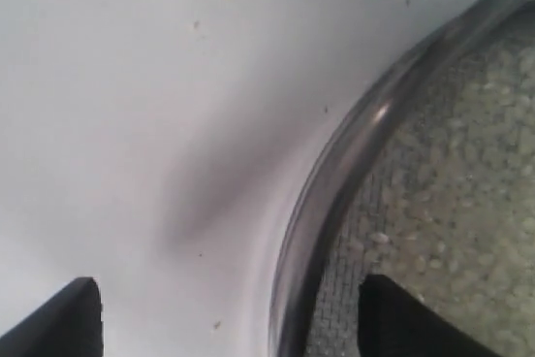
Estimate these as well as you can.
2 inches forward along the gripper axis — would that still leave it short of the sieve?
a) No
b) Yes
a

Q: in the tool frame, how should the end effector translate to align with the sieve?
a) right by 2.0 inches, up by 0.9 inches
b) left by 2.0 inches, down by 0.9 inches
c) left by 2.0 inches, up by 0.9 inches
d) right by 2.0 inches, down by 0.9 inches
a

